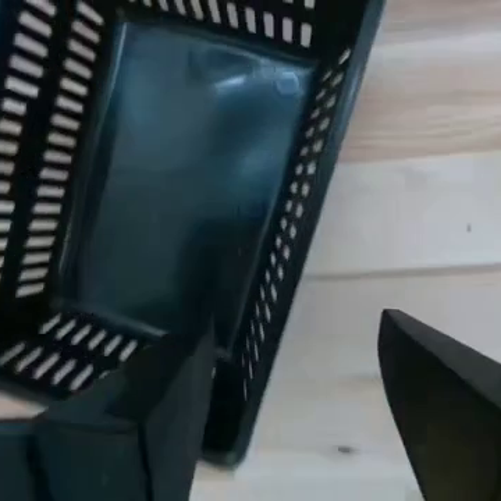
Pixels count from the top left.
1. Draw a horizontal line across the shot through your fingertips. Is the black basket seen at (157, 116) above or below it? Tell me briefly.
The black basket seen at (157, 116) appears above the fingertips in the shot.
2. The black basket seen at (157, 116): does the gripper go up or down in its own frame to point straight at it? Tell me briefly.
Go up.
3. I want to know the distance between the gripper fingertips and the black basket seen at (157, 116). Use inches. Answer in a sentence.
The distance from the fingertips to the black basket seen at (157, 116) is 4.5 inches.
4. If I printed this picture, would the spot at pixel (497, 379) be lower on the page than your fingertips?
Yes.
